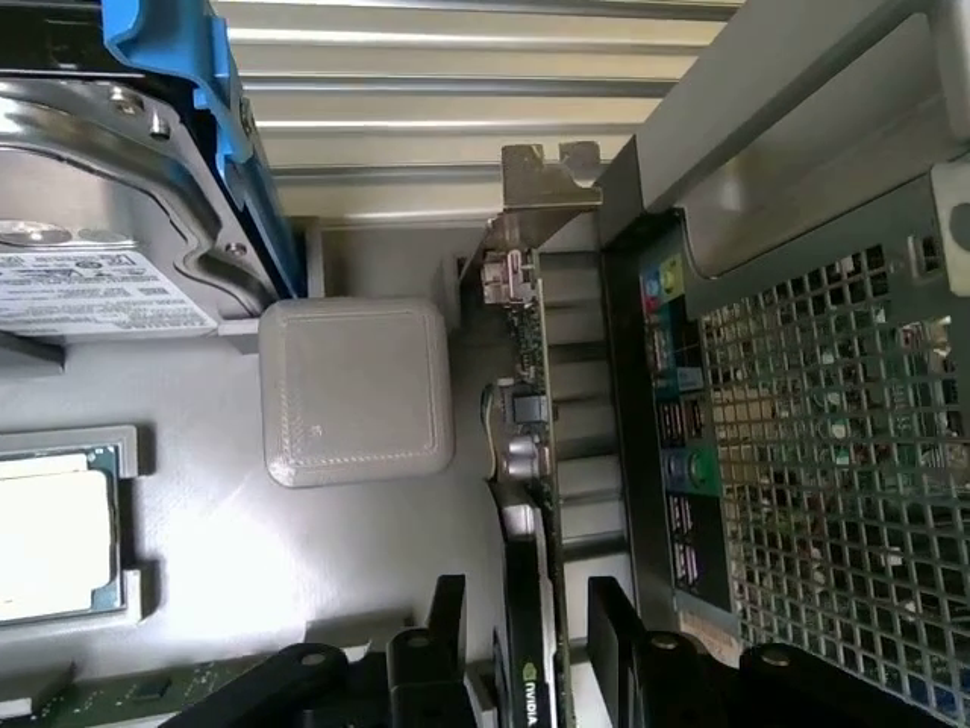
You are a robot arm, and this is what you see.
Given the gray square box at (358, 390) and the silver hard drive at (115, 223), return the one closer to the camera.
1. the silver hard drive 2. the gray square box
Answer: 2.
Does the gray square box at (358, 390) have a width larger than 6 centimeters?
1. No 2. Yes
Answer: 1.
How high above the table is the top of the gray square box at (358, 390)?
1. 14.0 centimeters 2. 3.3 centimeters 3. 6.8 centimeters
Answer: 1.
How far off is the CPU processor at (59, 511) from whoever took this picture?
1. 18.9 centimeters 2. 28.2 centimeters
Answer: 1.
